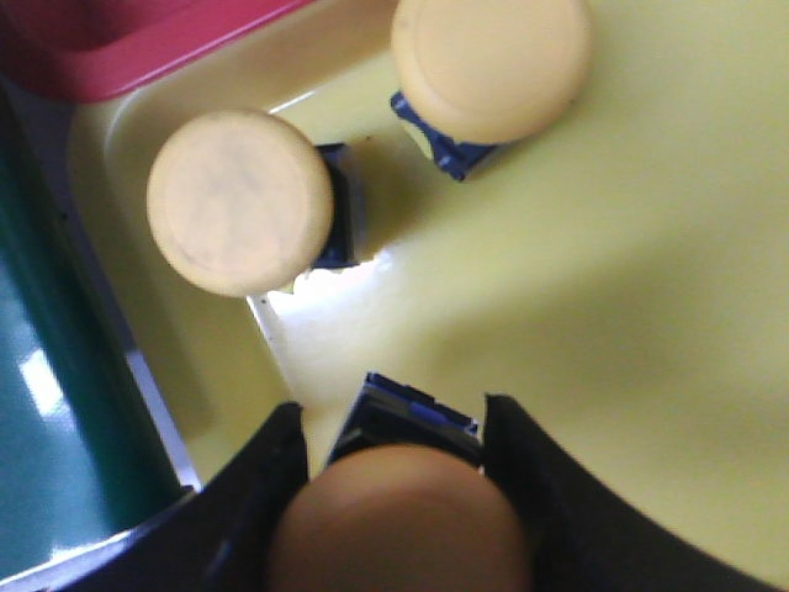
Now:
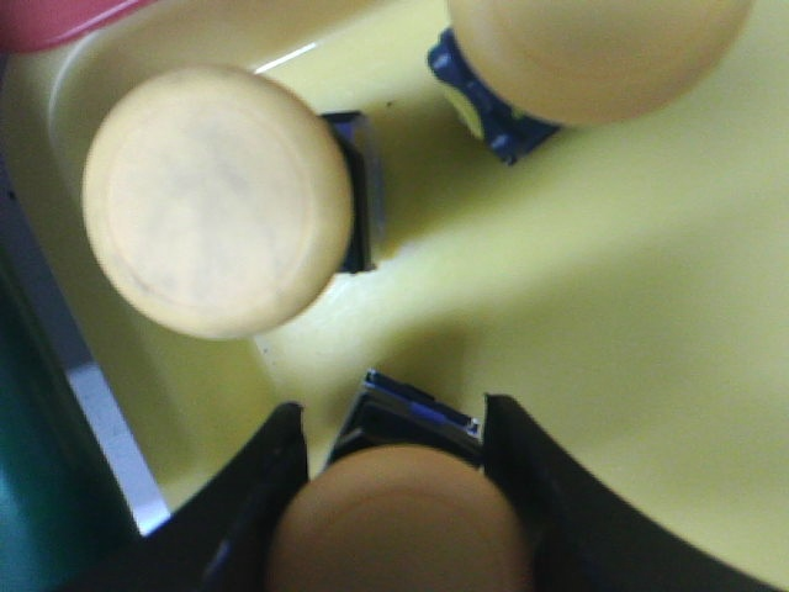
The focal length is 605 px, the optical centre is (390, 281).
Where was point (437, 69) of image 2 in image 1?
[397, 110]
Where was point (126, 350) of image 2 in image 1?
[162, 331]
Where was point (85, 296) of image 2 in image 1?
[131, 288]
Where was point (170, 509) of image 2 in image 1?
[195, 461]
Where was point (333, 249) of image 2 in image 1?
[320, 229]
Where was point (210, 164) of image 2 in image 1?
[235, 173]
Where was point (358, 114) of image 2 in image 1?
[343, 145]
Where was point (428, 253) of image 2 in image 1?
[402, 255]
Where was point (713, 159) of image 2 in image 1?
[623, 176]
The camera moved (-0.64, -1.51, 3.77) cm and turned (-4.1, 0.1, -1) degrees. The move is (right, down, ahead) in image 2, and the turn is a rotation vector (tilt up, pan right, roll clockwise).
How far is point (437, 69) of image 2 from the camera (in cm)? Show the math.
Match in image 1: (397, 110)
Lens distortion: small
With the camera's turn undone = (397, 110) rotated by (4.1, -0.1, 1) degrees = (400, 62)
Disparity in x = 400 − 437 = -37 px
Pixels from centre = 400 − 390 = 10 px
Depth = (focal length × move right − pixels from centre × move ahead) / disparity = (605 × (-0.64) − 10 × 3.77) / (-37) = (-387.2 − 37.7) / (-37) = -424.9 / (-37) = 11.5 cm
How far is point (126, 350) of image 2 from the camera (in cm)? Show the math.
Match in image 1: (162, 331)
Lens distortion: small
With the camera's turn undone = (162, 331) rotated by (4.1, -0.1, 1) degrees = (161, 284)
Disparity in y = 284 − 350 = -66 px
Pixels from centre = 284 − 281 = 3 px
Depth = (focal length × move down − pixels from centre × move ahead) / disparity = (605 × (-1.51) − 3 × 3.77) / (-66) = (-913.55 − 11.31) / (-66) = -924.86 / (-66) = 14.0 cm
